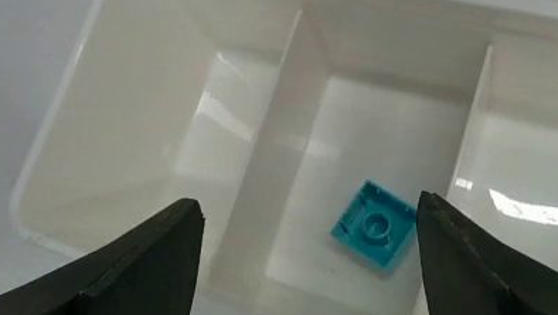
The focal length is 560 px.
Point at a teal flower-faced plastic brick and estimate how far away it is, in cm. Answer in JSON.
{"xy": [377, 223], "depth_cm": 26.7}
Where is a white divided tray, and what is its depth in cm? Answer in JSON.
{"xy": [251, 85], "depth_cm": 32.7}
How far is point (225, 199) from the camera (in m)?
0.312
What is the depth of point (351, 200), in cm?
26.9
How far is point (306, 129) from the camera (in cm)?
29.8
